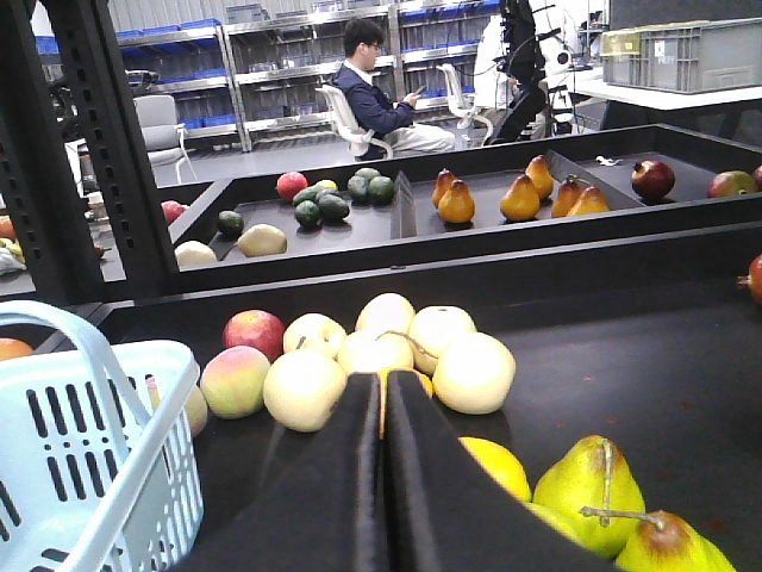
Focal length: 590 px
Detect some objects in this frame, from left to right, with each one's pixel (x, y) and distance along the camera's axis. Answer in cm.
- light blue plastic basket: [98, 470]; 52.0 cm
- peach: [231, 384]; 62.6 cm
- red apple: [262, 330]; 71.6 cm
- red apple: [288, 185]; 150.5 cm
- pale yellow round fruit: [303, 387]; 57.9 cm
- green avocado: [332, 207]; 129.1 cm
- pale yellow round fruit: [389, 311]; 70.3 cm
- pale yellow round fruit: [432, 328]; 65.4 cm
- pale yellow round fruit: [475, 373]; 56.8 cm
- green pear: [594, 472]; 40.0 cm
- red apple: [650, 179]; 114.1 cm
- green pear: [661, 541]; 33.0 cm
- gray plastic crate: [703, 56]; 196.3 cm
- red apple: [735, 182]; 100.6 cm

